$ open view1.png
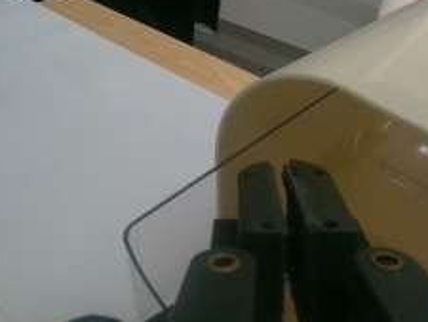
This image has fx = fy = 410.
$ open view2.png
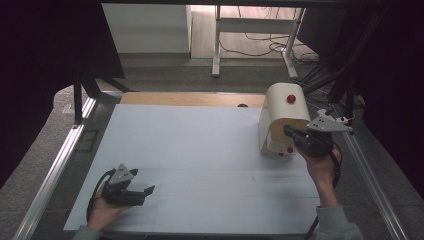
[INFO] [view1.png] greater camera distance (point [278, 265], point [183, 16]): point [183, 16]
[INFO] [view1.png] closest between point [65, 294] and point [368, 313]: point [368, 313]
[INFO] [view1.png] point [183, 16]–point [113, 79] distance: 107.1 cm
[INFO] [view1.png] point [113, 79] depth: 50.6 cm
